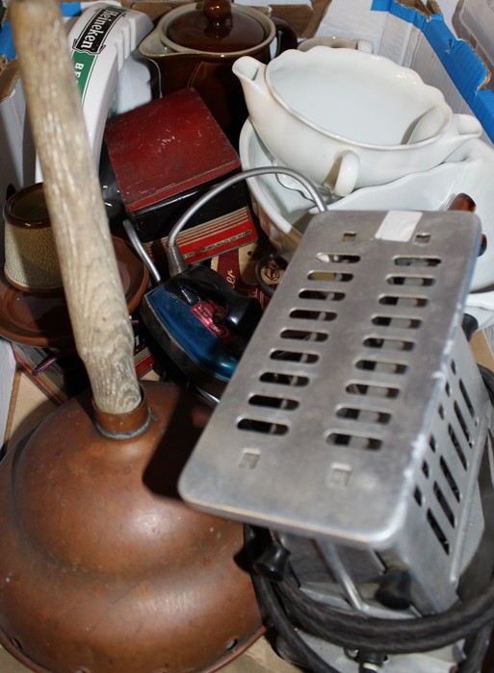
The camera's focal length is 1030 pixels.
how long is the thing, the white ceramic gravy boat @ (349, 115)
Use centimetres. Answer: 19.5
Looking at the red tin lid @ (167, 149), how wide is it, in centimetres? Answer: 9.6
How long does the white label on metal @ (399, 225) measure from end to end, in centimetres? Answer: 3.0
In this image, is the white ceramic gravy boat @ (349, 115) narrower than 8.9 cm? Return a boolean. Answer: False
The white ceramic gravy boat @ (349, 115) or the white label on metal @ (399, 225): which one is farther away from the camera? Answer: white ceramic gravy boat
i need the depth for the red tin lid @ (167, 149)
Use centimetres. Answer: 85.4
